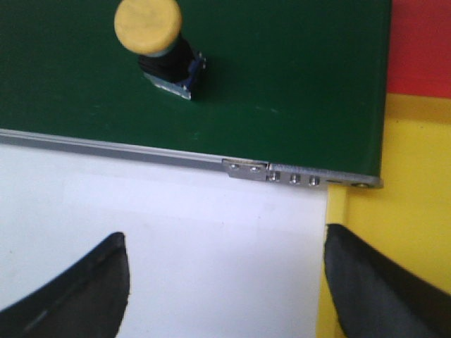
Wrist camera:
Which gripper-frame move puts the fingers right at the yellow button seen at 148,24?

Left: 0.044 metres, up: 0.073 metres, forward: 0.105 metres.

